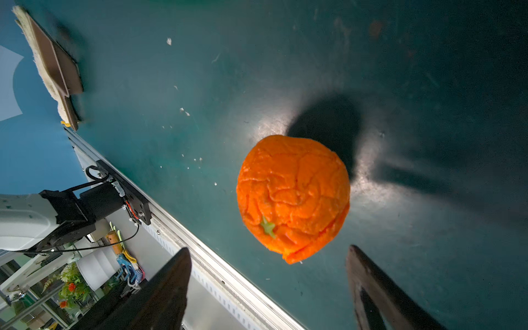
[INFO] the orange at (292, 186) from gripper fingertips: 41 mm
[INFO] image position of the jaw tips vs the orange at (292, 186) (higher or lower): lower
